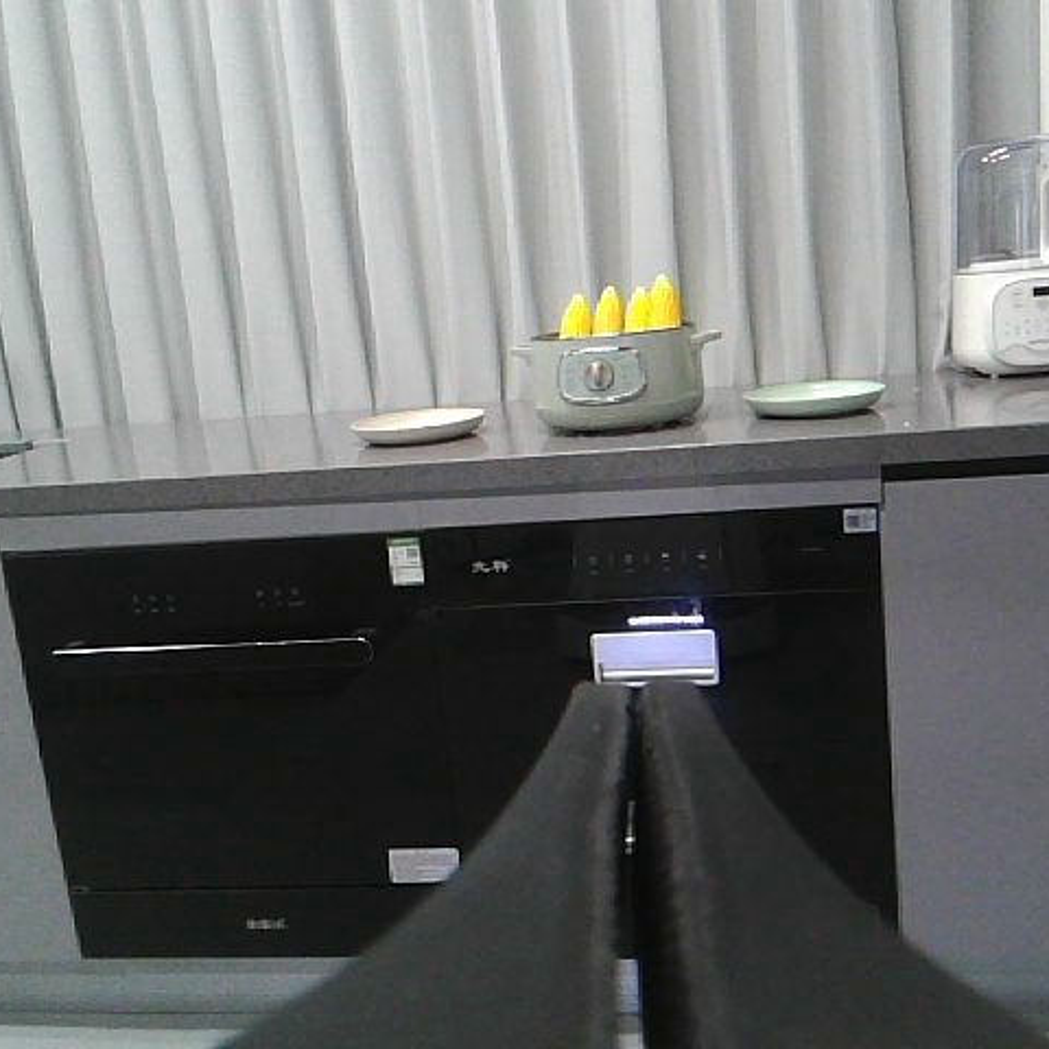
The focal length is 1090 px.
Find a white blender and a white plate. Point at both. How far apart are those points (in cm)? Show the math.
White blender: at (1023, 278), depth ~ 165.9 cm
White plate: at (422, 425), depth ~ 153.8 cm
Gap across the image ~ 91.7 cm
Depth gap = 165.9 - 153.8 = 12.1 cm
Distance = sqrt(gap across the image**2 + depth gap**2) = sqrt(91.7**2 + 12.1**2) = 92.5 cm
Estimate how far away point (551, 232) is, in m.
1.954
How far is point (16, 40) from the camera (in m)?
1.957
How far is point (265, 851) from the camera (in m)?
1.544
